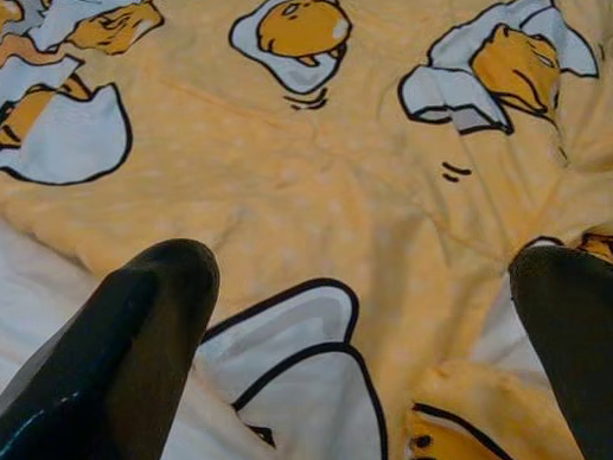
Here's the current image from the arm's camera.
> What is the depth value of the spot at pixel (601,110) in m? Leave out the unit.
0.528
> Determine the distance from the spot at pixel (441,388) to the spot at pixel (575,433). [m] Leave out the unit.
0.223
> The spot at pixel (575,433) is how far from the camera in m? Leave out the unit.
0.082
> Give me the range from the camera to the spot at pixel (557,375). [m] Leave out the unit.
0.087
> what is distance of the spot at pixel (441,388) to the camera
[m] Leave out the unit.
0.293
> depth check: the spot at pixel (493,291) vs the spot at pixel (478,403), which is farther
spot at pixel (493,291)
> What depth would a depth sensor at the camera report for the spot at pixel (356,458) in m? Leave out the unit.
0.306
